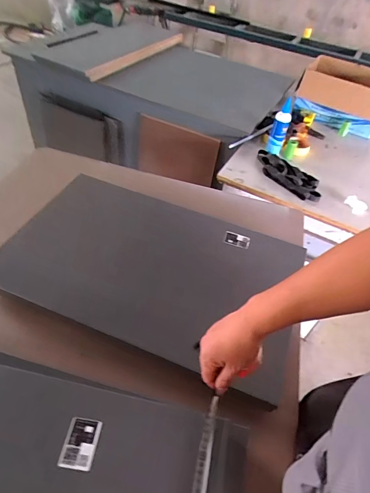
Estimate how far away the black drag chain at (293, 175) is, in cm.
114.4
